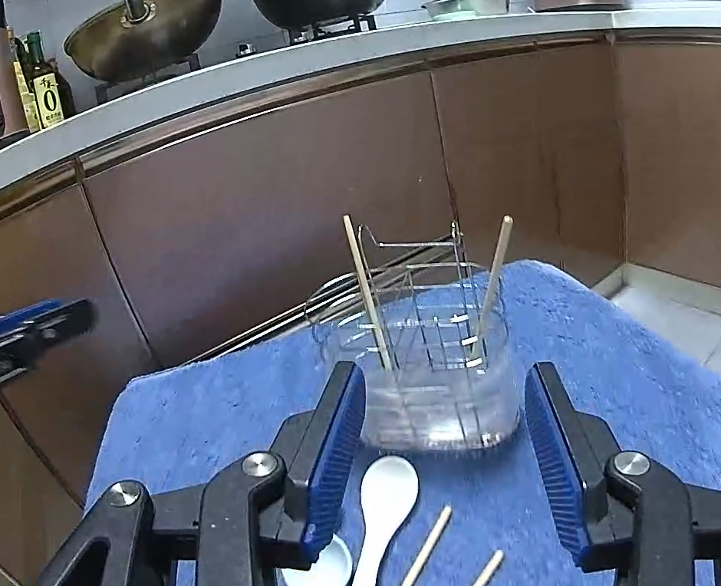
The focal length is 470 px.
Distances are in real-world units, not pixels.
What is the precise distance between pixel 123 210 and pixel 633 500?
62.7 centimetres

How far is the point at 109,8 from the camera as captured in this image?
1.896 ft

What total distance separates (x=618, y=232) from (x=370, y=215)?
2.636 feet

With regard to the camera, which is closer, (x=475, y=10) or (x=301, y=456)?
(x=301, y=456)

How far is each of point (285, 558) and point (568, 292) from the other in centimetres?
51.1

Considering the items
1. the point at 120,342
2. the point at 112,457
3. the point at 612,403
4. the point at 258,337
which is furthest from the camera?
the point at 258,337

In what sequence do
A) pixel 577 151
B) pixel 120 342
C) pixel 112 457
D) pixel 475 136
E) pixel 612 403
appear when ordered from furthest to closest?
pixel 577 151
pixel 475 136
pixel 120 342
pixel 112 457
pixel 612 403

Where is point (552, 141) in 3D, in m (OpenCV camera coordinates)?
(0.407, -0.326, 0.919)

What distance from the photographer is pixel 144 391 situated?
1.794ft

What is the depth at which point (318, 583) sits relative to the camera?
27.6cm

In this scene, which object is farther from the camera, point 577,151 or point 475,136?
point 577,151

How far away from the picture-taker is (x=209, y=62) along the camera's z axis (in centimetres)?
105.5

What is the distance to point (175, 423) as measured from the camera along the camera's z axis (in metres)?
0.483

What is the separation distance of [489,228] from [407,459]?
62.4cm

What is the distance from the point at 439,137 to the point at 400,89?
11.7cm

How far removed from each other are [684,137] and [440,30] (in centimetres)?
67.4

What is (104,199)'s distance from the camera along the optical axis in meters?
0.543

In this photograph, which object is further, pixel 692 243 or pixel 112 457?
pixel 692 243

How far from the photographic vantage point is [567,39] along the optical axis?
0.851m

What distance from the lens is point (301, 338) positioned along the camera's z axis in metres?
0.587

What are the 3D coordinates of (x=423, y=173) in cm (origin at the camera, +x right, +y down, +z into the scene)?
(10.5, -20.2, 77.9)

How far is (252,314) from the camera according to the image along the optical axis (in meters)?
0.701

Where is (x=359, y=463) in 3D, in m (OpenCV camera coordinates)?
(-0.005, 0.144, 0.383)
